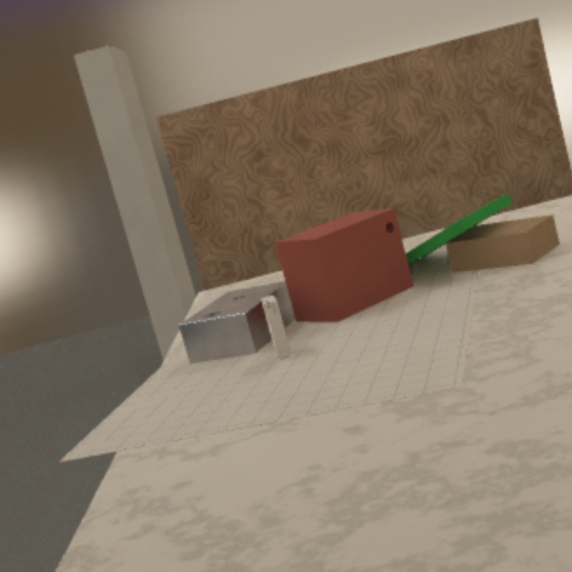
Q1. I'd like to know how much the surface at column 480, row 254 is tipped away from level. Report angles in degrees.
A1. Roughly 90 deg

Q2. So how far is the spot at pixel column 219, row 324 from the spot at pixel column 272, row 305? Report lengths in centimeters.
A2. Roughly 9.0 centimetres

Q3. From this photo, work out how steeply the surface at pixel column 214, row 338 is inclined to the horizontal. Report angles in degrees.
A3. Roughly 90 deg

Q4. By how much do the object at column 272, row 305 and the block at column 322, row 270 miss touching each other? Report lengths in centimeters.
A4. Roughly 8.0 centimetres

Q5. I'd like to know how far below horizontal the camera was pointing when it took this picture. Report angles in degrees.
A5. Roughly 10 deg

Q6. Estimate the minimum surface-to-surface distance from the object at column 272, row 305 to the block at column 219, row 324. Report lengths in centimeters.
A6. Roughly 2.8 centimetres

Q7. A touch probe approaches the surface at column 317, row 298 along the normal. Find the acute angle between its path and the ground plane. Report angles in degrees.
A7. Roughly 0 deg

